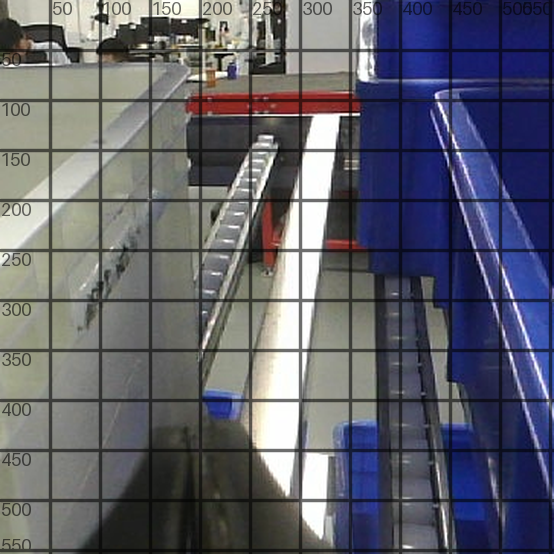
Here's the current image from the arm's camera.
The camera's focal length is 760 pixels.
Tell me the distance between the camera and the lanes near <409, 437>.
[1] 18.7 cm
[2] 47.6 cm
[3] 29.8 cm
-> 2
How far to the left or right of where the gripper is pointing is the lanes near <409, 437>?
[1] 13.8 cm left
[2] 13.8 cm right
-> 2
